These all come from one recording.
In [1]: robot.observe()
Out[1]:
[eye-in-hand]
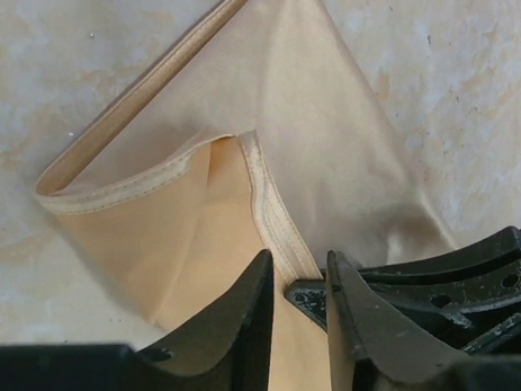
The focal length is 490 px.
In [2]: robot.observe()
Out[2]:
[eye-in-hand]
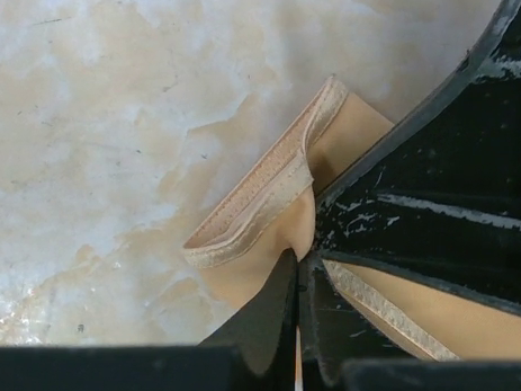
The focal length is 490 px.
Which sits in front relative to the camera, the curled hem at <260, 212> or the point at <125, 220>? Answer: curled hem at <260, 212>
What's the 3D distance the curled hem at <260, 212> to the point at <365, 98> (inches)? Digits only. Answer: 2.6
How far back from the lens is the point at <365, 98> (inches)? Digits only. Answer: 7.2
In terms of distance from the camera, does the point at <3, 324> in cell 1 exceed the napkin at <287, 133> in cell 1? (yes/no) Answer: no
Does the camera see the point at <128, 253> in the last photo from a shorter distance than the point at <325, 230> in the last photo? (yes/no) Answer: no
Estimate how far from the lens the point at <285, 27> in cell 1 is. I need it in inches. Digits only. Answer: 9.5
